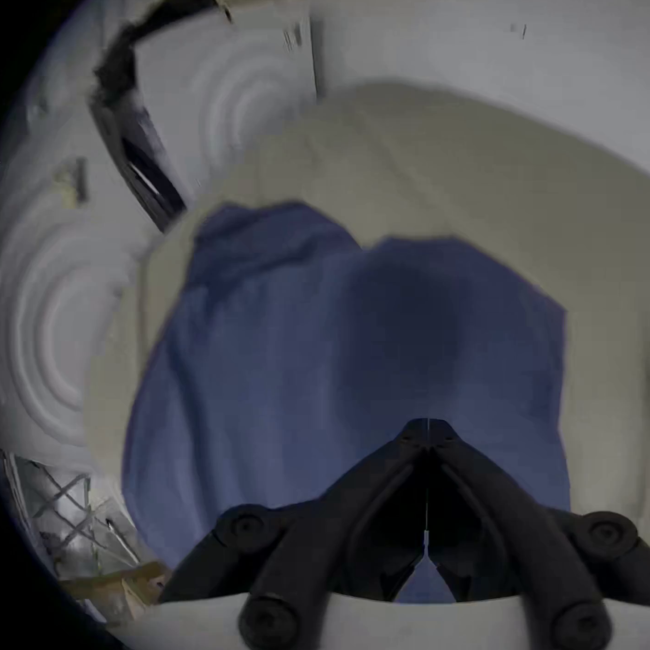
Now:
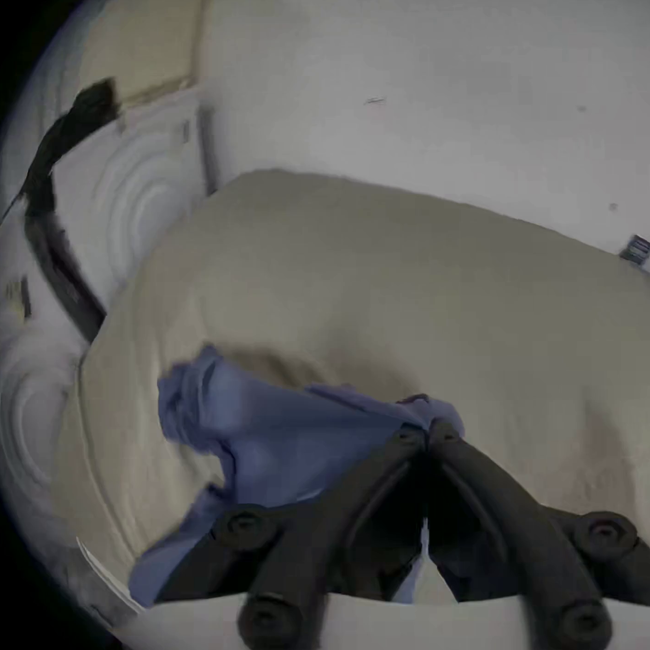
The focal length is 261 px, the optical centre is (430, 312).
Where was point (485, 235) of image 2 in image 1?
[631, 184]
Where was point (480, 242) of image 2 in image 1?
[631, 190]
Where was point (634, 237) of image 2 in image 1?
out of view
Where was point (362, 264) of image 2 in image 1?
[535, 180]
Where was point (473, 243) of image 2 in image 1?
[625, 189]
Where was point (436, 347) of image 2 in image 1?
[626, 283]
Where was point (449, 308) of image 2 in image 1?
[627, 246]
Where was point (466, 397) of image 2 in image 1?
out of view
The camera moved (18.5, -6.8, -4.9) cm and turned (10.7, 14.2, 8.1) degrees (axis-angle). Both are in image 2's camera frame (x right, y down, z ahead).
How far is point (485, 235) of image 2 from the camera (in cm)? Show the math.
In image 1: (631, 184)
Lens distortion: too large to triangulate
Depth by eye ≈ 72.4 cm
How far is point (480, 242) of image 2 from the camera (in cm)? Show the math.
In image 1: (631, 190)
Lens distortion: too large to triangulate
Depth by eye ≈ 68.5 cm
